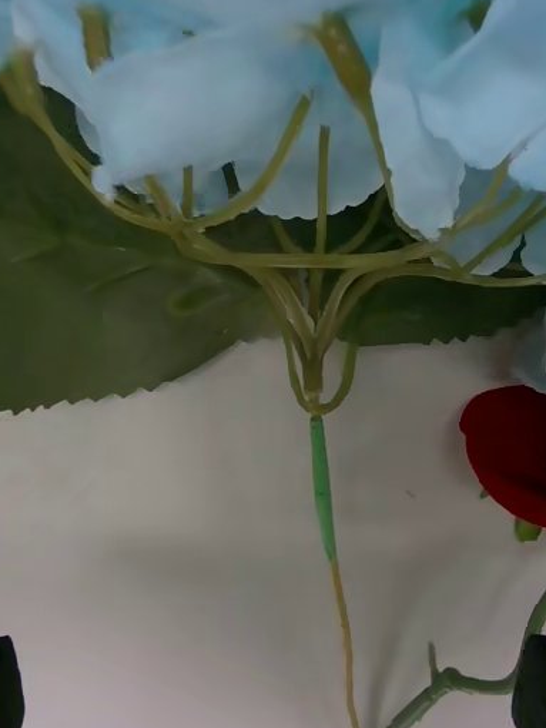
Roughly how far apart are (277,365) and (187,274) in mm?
35

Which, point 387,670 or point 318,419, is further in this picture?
point 387,670

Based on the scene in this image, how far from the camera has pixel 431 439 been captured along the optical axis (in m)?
0.166

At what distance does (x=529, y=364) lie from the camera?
15.7cm

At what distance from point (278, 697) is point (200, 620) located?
48 mm

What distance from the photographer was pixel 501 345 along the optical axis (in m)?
0.157

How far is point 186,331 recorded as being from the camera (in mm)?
145

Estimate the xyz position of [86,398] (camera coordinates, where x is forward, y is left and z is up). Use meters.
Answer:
(0.153, 0.051, -0.009)

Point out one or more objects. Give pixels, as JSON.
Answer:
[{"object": "blue flowers", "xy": [288, 49]}]

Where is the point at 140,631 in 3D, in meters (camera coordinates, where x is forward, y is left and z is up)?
(0.185, 0.045, -0.090)

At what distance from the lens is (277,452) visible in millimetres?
164

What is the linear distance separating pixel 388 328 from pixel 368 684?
0.143 metres

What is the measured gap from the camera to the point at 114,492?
0.539ft

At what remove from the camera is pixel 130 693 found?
7.69 inches

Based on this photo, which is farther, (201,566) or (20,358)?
(201,566)

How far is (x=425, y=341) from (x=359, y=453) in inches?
1.59

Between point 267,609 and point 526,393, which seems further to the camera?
point 267,609

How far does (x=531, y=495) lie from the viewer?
0.447ft
